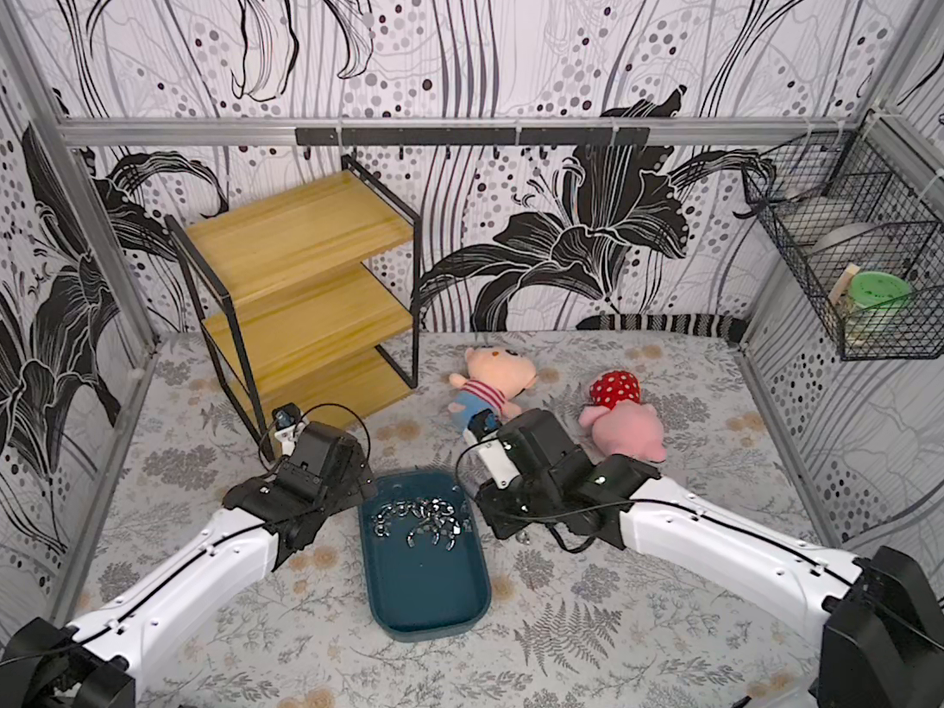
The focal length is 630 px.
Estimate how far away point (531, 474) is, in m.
0.671
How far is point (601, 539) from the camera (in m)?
0.609
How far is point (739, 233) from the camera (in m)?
1.108
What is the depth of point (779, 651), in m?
0.851
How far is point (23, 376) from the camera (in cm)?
88.7
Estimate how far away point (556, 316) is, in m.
1.247
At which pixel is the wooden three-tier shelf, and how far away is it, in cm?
(308, 294), 107.1 cm
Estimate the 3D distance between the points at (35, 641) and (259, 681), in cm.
46.1
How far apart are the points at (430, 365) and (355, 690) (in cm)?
58.4
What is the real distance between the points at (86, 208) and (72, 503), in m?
0.476
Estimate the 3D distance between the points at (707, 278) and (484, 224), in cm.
44.3
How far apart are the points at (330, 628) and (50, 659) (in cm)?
46.6
